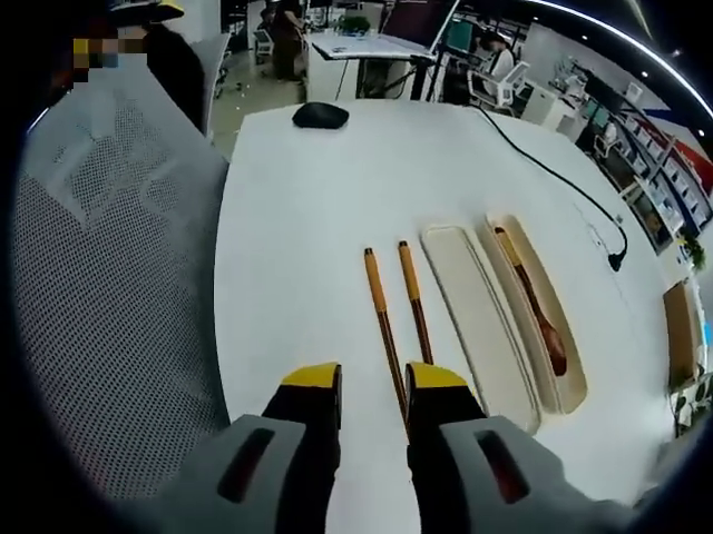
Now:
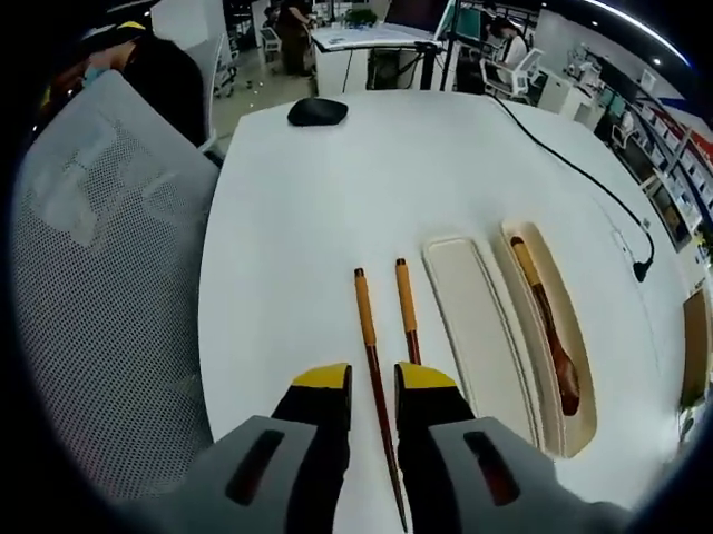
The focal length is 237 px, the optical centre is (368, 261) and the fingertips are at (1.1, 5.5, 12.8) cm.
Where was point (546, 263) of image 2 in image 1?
[526, 249]
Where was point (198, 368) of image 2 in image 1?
[213, 357]
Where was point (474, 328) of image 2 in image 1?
[468, 300]
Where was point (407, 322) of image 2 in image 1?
[411, 292]
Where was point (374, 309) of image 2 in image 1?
[383, 281]
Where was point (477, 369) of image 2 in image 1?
[473, 334]
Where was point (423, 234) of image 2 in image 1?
[421, 222]
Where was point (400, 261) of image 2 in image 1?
[402, 243]
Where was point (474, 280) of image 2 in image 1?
[465, 261]
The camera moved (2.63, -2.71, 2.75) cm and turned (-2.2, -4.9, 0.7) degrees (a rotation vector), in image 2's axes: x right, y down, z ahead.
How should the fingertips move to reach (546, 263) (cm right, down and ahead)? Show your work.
In image 1: (526, 249)
Lens distortion: too large to triangulate
Depth by eye ≈ 18.2 cm
Right of the camera ≈ 17.3 cm
Down from the camera ≈ 0.2 cm
From the fingertips = (right, down, depth) − fingertips = (17.3, 0.2, 18.2) − (1.1, 5.5, 12.8) = (16.2, -5.3, 5.4) cm
Is that point where the fingertips would close? no
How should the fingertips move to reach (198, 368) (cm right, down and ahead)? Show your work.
In image 1: (213, 357)
Lens distortion: too large to triangulate
Depth by eye ≈ 16.9 cm
Right of the camera ≈ -16.5 cm
Down from the camera ≈ 10.5 cm
From the fingertips = (right, down, depth) − fingertips = (-16.5, 10.5, 16.9) − (1.1, 5.5, 12.8) = (-17.6, 5.0, 4.1) cm
Is that point where the fingertips would close? no
